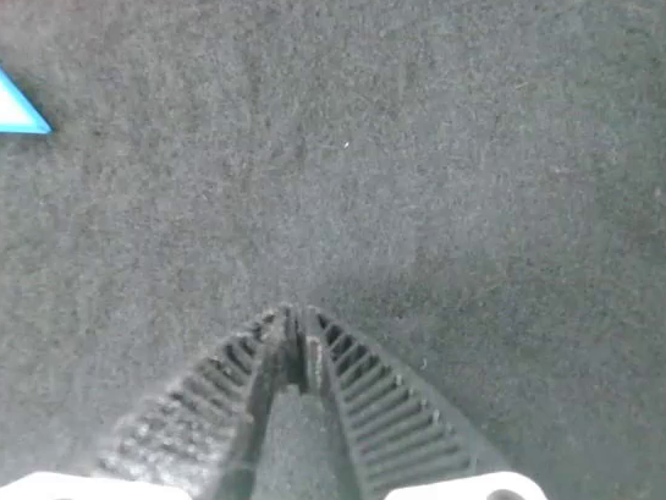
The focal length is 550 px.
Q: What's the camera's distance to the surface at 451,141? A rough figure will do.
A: 13 cm
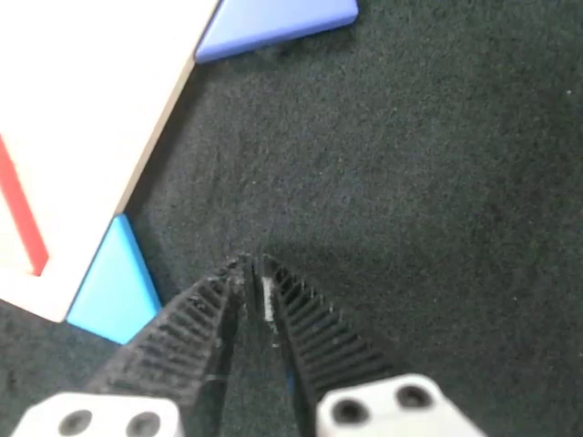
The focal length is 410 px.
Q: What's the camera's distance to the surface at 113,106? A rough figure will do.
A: 12 cm
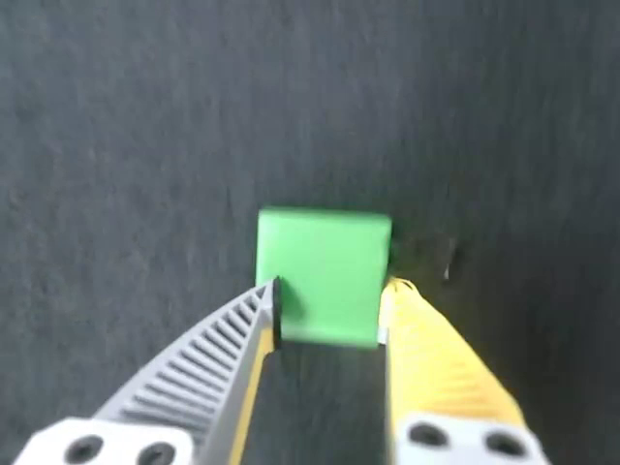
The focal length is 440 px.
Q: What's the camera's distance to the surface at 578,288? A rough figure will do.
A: 11 cm
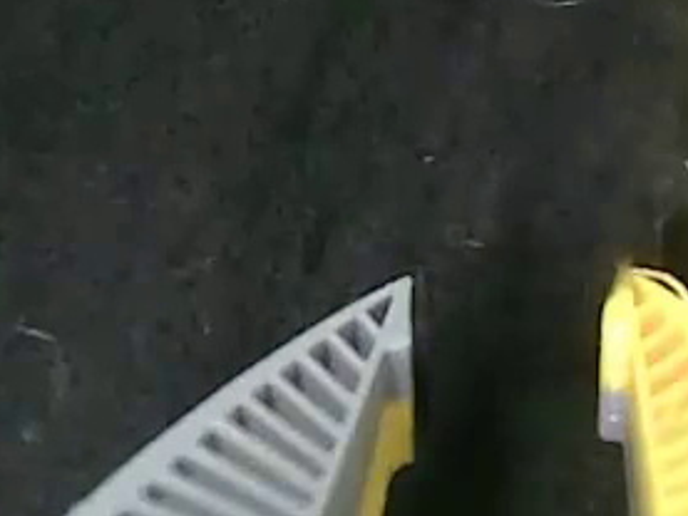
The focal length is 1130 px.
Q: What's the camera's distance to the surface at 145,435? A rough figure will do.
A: 14 cm
